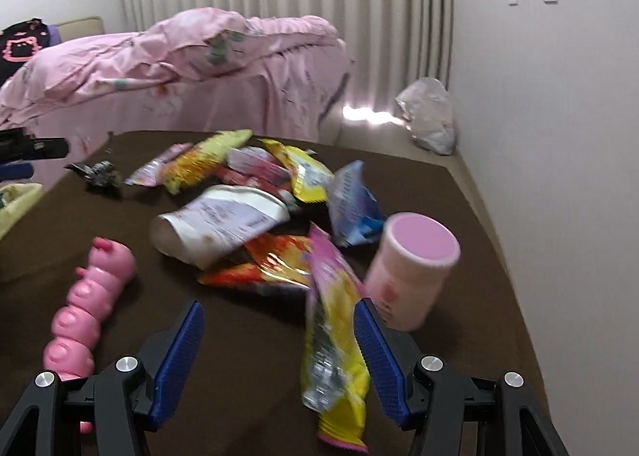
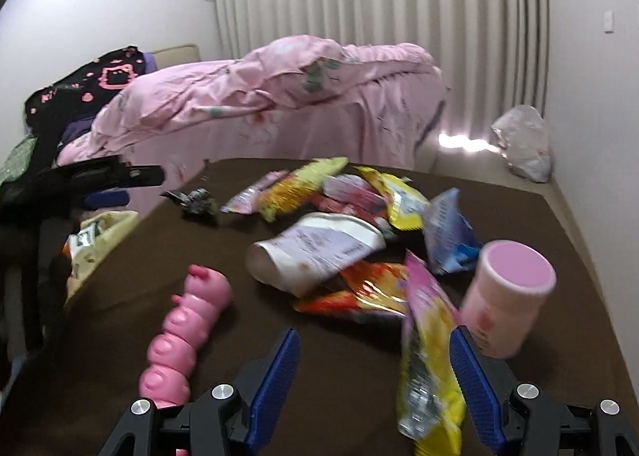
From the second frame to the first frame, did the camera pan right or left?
right
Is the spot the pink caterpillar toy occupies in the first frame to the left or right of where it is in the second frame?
left
